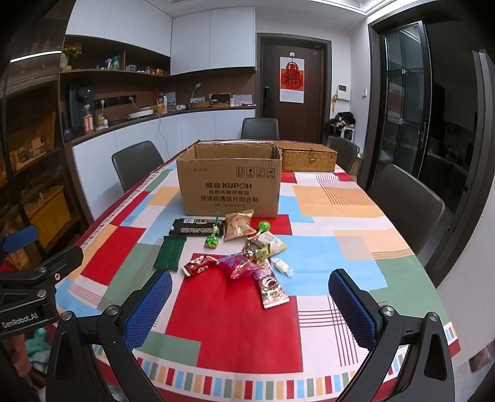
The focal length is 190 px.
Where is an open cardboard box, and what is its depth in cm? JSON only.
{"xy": [230, 189], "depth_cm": 41.3}
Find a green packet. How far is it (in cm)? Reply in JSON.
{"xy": [169, 253], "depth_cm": 33.8}
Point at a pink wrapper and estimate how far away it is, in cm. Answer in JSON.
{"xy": [240, 266], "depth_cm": 28.7}
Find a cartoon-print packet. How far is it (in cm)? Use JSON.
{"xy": [272, 289], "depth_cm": 27.0}
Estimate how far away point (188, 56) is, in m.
1.537
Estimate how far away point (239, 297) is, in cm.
27.2
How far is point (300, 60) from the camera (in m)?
1.866
